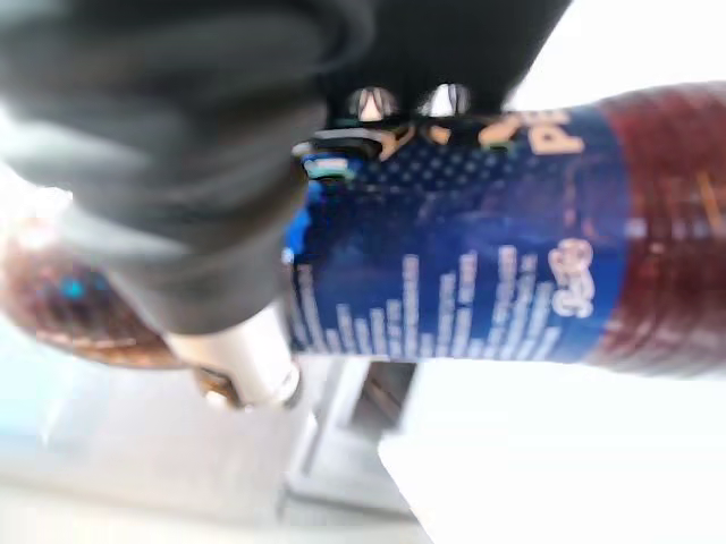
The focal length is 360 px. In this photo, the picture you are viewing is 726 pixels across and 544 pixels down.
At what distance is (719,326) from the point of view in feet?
0.25

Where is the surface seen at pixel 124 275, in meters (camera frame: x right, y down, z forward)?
(-0.040, -0.002, 0.065)

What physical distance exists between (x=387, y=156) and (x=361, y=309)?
37 millimetres

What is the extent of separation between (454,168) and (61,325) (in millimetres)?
106

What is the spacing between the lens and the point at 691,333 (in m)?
0.08

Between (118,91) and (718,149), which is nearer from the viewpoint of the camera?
(118,91)

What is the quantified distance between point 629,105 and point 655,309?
1.86 inches

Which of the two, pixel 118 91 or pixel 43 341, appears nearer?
pixel 118 91

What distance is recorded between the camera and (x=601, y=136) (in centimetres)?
8.0

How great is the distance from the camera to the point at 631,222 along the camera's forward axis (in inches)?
2.95

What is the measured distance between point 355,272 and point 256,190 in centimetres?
3.3

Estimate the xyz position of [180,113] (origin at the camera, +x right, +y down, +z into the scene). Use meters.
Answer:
(-0.022, -0.023, 0.048)

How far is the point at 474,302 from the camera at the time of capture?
84 mm

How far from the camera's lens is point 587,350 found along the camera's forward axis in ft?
0.30

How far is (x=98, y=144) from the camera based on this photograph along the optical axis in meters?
0.05

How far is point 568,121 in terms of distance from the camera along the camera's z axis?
0.08 metres

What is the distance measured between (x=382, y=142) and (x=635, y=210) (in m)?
0.06

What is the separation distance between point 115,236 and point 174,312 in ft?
0.06

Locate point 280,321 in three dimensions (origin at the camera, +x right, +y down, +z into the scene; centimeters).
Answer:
(-1.6, 0.8, 8.9)

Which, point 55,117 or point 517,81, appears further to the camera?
point 517,81

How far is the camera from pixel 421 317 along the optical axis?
88 mm
